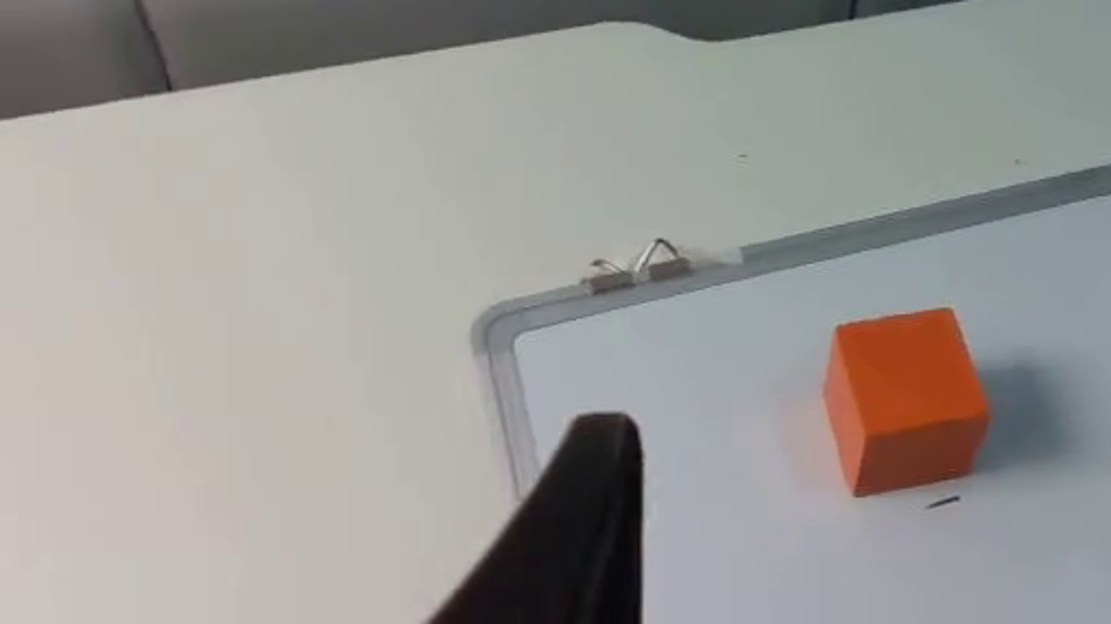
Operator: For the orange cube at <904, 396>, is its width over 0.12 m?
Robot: No.
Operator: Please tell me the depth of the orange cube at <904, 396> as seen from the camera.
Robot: 504 mm.
